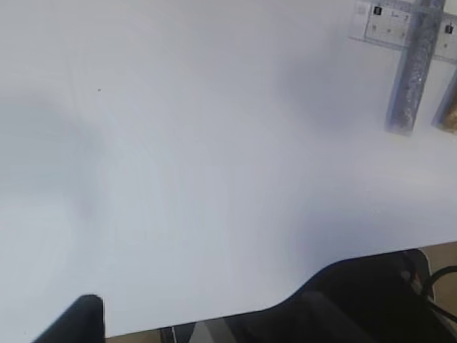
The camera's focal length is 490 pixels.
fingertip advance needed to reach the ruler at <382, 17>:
0.255 m
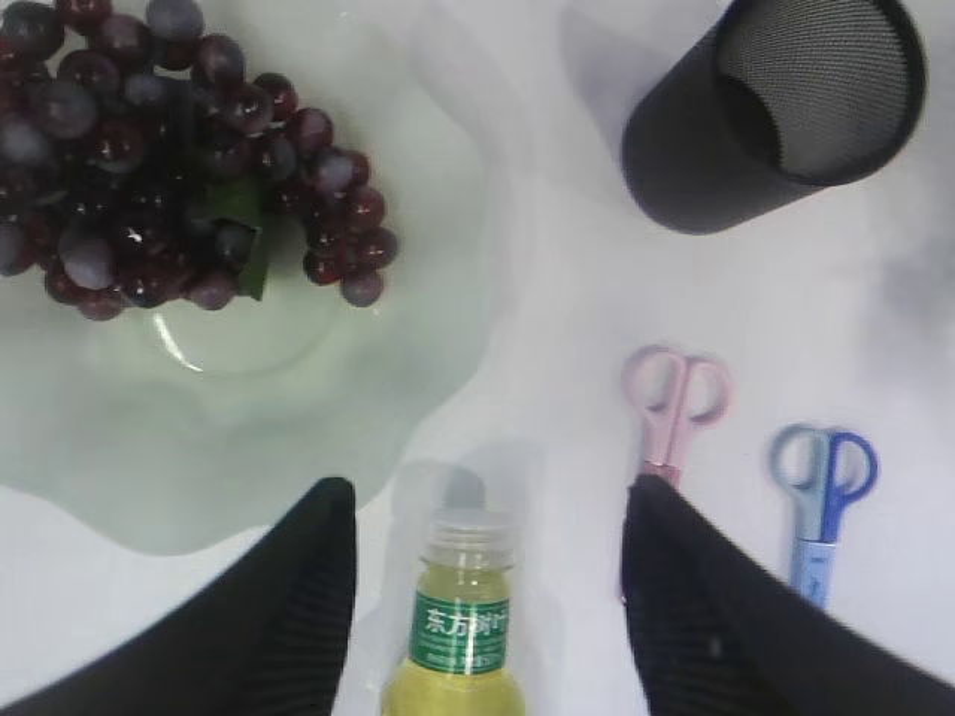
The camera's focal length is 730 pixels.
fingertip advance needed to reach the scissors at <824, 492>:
0.211 m
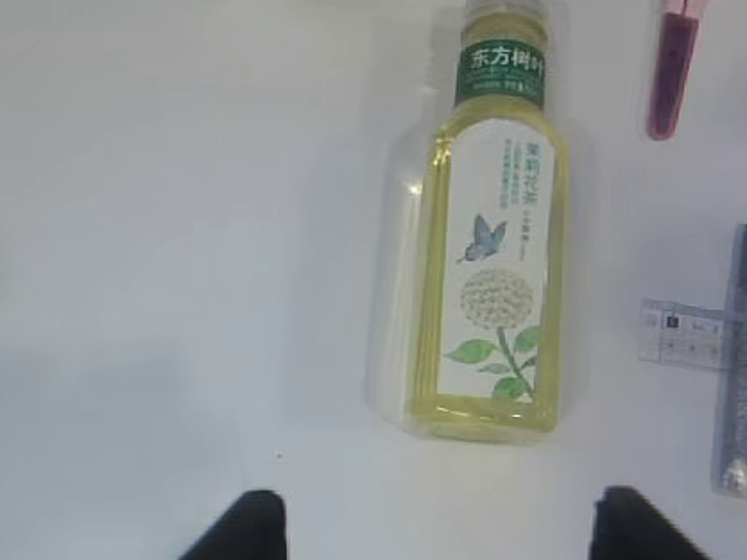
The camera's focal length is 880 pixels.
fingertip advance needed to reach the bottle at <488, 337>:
0.213 m
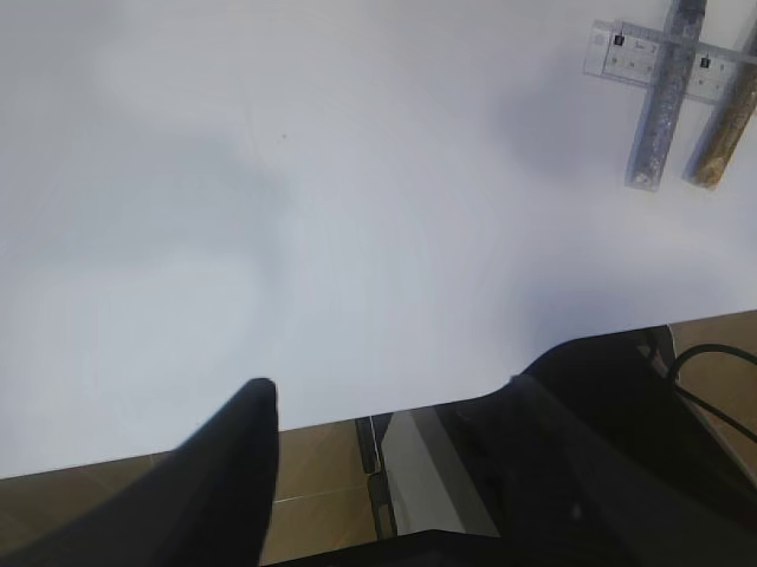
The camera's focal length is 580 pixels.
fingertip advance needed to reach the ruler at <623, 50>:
0.247 m
